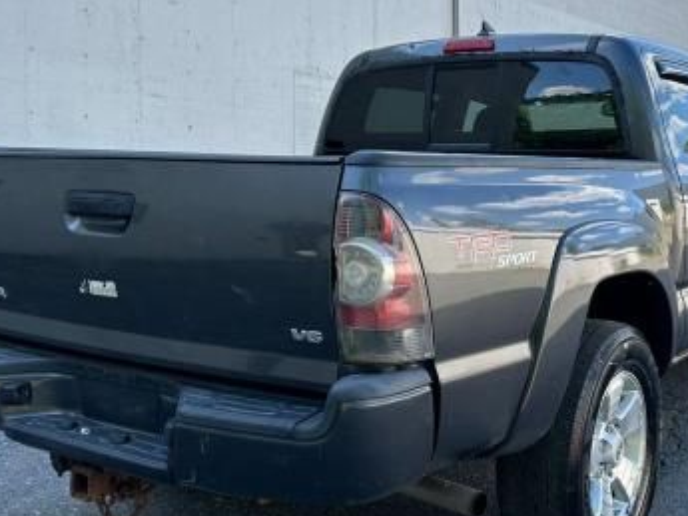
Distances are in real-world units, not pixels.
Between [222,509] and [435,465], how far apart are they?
162cm

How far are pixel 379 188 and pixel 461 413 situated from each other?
69cm

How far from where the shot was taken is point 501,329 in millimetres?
2719

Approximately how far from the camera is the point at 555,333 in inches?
115

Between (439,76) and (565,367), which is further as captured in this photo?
(439,76)

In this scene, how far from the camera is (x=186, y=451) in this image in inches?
104

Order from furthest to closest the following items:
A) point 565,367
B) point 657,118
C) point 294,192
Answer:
point 657,118
point 565,367
point 294,192

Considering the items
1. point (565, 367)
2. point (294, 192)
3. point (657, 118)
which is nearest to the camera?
point (294, 192)

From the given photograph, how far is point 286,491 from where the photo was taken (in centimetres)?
253

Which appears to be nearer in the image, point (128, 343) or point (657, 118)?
point (128, 343)

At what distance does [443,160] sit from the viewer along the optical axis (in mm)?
2592

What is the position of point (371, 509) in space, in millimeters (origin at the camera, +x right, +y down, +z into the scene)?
(120, 1037, 3936)

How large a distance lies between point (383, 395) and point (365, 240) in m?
0.39

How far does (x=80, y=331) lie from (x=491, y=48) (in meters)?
2.19

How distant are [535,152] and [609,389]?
1245 millimetres

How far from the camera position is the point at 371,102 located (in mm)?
4626

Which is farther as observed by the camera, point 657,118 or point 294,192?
point 657,118

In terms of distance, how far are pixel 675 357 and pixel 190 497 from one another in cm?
214

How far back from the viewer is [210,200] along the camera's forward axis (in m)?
2.64

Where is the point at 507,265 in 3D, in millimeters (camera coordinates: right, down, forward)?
(482, 24, 2735)

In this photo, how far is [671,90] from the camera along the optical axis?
4138 millimetres

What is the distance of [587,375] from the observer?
309cm

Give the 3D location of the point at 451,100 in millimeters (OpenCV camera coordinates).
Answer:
(501, -735, 4328)
